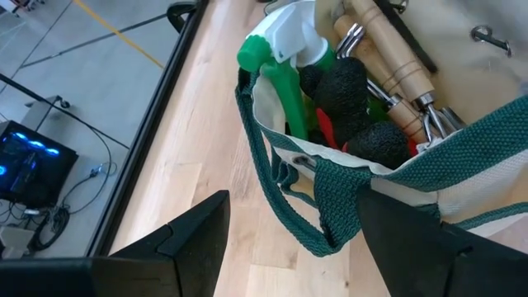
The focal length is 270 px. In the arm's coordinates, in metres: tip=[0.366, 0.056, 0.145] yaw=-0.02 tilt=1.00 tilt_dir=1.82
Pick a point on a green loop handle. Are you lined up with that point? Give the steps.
Green loop handle: at (330, 219)
Where the gripper would land if lowered vertically: (347, 267)
Gap right in the image ≈ 0.011 m, ignoring height (the point only appears left of the landing spot because of the viewpoint)
Gap up in the image ≈ -0.003 m
Image right, in the arm's axes = (cos(yaw), sin(yaw)) = (cos(-0.02), sin(-0.02)) = (1.000, -0.020)
Image up, in the arm's axes = (-sin(yaw), cos(yaw)) = (0.020, 1.000)
Move = gap right × image right + gap up × image up = 0.011 × (1.000, -0.020) + (-0.003) × (0.020, 1.000) = (0.011, -0.003) m
Goal = tip + move = (0.366, 0.056) + (0.011, -0.003) = (0.377, 0.053) m
Length of the move = √(0.011² + (-0.003)²) = 0.011 m
Lined up (within 0.02 m)? 0.011 < 0.02, so yes
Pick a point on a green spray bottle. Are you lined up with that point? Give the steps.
Green spray bottle: at (276, 58)
Where the gripper would land if lowered vertically: (347, 267)
Gap right in the image ≈ -0.002 m
Gap up in the image ≈ 0.083 m
Image right, in the arm's axes = (cos(yaw), sin(yaw)) = (cos(-0.02), sin(-0.02)) = (1.000, -0.020)
Image up, in the arm's axes = (-sin(yaw), cos(yaw)) = (0.020, 1.000)
Move = gap right × image right + gap up × image up = -0.002 × (1.000, -0.020) + 0.083 × (0.020, 1.000) = (0.000, 0.083) m
Goal = tip + move = (0.366, 0.056) + (0.000, 0.083) = (0.366, 0.139) m
Length of the move = √(0.000² + 0.083²) = 0.083 m
Lined up (within 0.02 m)? 0.083 ≥ 0.02, so no
